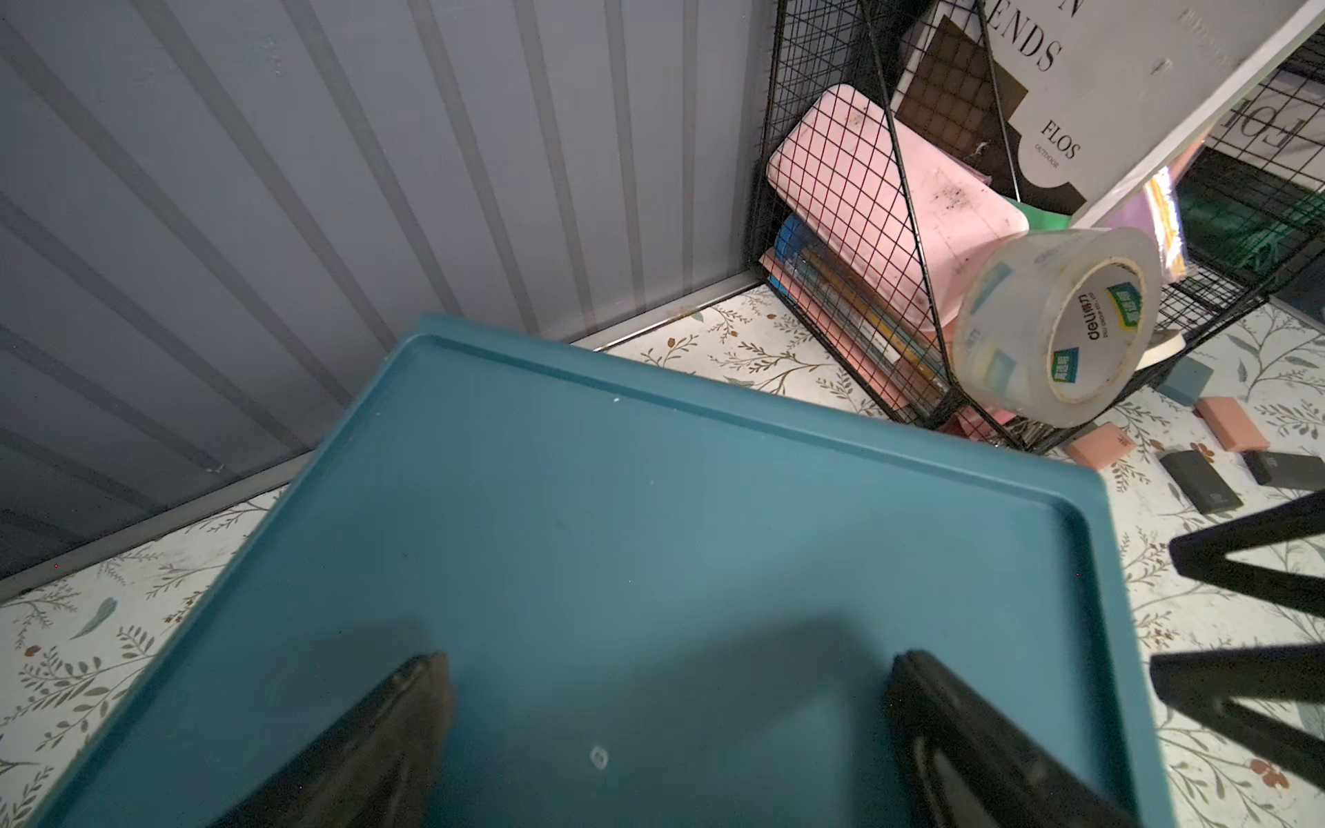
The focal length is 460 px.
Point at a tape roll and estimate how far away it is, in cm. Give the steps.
Pixel: (1065, 357)
Opposite edges: (969, 290), (1148, 343)
Apparent size = sqrt((1148 - 969)^2 + (343 - 290)^2) = 187 px
Real size: about 11.5 cm
Distance from the camera = focal length * real size / apparent size = 460 * 11.5 / 187 = 28.3 cm
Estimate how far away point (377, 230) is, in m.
0.321
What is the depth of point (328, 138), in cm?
27.3
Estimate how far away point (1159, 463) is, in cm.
35.8
